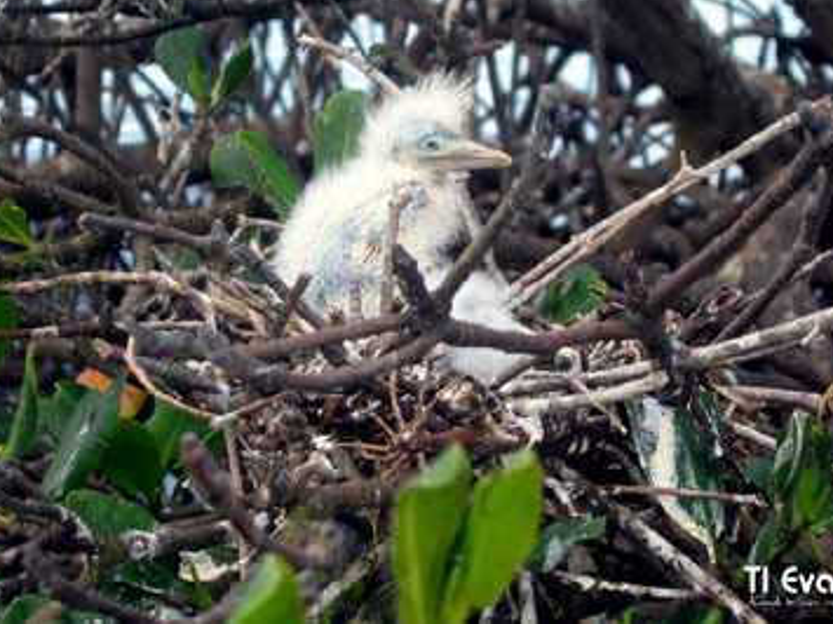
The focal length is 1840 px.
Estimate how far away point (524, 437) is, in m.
0.926
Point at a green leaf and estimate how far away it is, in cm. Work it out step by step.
Position in the image: (679, 465)
Endpoints: (648, 397), (712, 547)
Span in the image = √((712 - 648)² + (547 - 397)²) = 163 px
True span ≈ 8.5 cm
Depth = focal length · true span / span in the image = 1840 · 8.5 / 163 = 96.0 cm
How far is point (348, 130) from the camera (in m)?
1.303
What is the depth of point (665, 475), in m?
0.952
